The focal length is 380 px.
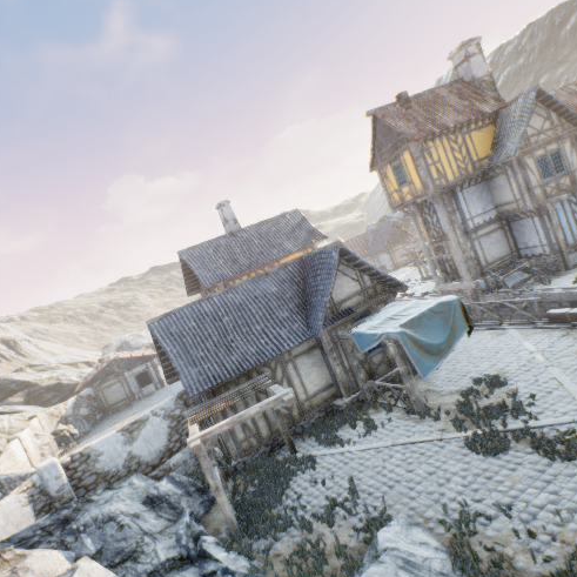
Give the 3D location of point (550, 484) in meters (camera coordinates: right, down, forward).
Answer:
(5.49, 4.18, 8.28)

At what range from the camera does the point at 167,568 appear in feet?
28.7

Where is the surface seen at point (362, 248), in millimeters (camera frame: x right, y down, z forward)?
(10364, -5546, 55720)

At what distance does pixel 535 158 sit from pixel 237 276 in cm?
1826

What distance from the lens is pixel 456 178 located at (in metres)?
23.2

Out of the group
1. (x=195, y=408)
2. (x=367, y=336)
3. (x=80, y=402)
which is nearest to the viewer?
(x=195, y=408)

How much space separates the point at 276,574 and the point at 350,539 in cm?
185

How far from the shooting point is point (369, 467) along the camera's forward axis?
11.1m

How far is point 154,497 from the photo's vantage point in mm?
11431

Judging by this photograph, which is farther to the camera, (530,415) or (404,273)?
(404,273)

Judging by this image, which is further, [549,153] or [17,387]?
[17,387]

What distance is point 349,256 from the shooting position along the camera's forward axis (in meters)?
16.0

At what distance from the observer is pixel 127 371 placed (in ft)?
109

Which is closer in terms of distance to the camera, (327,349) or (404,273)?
(327,349)

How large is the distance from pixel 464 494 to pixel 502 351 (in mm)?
8168

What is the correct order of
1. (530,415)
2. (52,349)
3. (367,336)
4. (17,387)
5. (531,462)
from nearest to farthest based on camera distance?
(531,462), (530,415), (367,336), (17,387), (52,349)

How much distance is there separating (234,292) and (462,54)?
862 inches

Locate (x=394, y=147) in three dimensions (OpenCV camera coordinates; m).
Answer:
(6.29, -8.49, 24.06)

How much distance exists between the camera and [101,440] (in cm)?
1357

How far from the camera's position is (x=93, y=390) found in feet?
104

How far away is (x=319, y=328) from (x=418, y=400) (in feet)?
13.9

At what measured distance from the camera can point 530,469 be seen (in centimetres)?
889

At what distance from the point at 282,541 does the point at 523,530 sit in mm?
5291
